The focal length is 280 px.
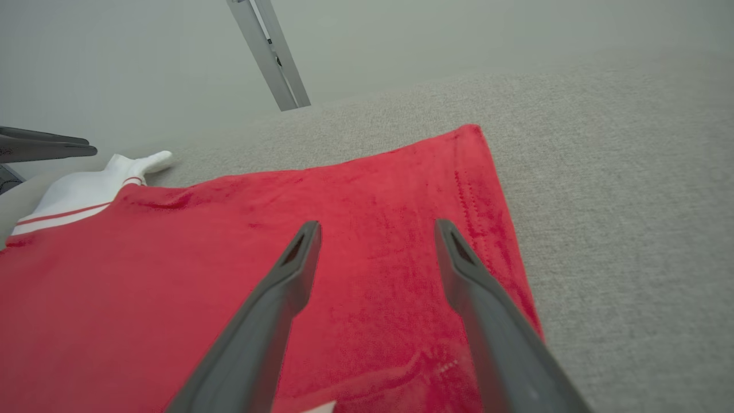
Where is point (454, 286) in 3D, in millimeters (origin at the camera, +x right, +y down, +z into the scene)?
(27, 25, 86)

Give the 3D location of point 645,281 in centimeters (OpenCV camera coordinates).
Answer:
(11.4, 3.1, 11.1)

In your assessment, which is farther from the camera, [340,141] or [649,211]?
[340,141]

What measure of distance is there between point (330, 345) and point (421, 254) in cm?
5.7

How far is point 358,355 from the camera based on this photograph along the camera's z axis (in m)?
0.113

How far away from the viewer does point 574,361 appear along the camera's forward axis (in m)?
0.099

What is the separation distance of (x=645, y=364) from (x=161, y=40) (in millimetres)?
818

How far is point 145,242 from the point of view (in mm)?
199

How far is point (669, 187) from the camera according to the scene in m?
0.138

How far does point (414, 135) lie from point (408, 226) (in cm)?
9.9

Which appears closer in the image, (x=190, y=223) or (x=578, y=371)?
(x=578, y=371)

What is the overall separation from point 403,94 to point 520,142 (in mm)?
140

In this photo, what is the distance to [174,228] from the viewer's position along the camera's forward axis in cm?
20.1

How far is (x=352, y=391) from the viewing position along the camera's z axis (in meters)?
0.103

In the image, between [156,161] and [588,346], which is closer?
[588,346]

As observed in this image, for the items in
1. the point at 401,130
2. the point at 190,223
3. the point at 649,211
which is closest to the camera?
the point at 649,211

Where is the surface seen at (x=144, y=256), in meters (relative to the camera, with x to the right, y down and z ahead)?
(-0.152, 0.035, 0.189)

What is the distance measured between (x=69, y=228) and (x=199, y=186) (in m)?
0.149

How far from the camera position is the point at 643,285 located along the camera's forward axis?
0.110 metres

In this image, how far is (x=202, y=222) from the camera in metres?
0.199

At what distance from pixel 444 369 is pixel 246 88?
69.5 centimetres

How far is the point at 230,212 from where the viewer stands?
7.81 inches

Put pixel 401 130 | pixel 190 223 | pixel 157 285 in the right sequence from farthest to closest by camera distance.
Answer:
pixel 401 130 > pixel 190 223 > pixel 157 285
